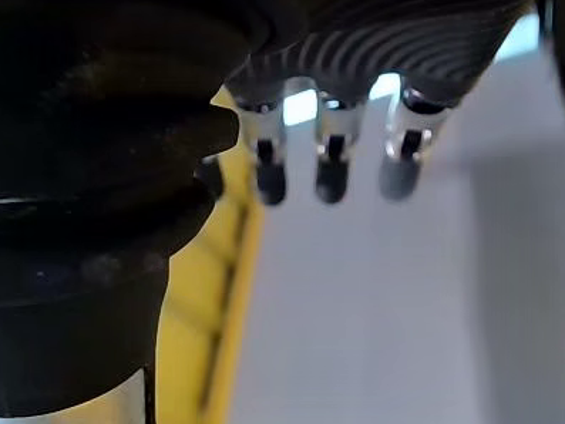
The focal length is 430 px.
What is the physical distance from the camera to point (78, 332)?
2.46 inches

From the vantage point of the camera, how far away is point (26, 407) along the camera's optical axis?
6.6cm

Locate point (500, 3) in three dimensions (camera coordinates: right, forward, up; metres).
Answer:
(0.040, 0.082, 0.038)

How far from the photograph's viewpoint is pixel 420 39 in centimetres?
9.2

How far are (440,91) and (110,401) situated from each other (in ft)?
0.350

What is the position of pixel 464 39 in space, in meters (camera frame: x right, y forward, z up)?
(0.038, 0.092, 0.036)

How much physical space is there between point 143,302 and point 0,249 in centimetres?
2.2

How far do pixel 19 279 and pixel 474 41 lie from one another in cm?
9.4

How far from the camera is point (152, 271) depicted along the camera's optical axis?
0.067 metres

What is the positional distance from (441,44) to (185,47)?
0.060 meters

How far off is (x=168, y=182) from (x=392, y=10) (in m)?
0.053

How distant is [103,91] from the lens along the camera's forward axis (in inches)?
2.05

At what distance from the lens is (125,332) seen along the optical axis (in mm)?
68

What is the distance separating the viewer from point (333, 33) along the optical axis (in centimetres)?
8.9

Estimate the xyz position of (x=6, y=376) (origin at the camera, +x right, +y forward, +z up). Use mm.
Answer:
(-41, 62, -25)

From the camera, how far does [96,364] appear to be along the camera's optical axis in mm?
66

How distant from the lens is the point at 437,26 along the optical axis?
8.7cm

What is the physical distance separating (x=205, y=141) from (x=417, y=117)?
108 mm
